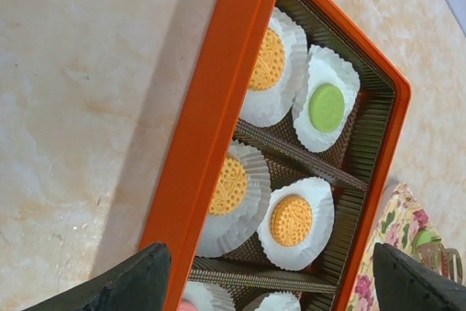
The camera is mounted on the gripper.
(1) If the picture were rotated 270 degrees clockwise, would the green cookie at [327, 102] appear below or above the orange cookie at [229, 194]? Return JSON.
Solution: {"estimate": "above"}
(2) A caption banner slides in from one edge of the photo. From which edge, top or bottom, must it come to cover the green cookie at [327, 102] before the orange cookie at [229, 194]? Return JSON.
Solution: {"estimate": "top"}
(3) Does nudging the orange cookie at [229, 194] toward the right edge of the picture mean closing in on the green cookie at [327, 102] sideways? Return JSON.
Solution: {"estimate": "yes"}
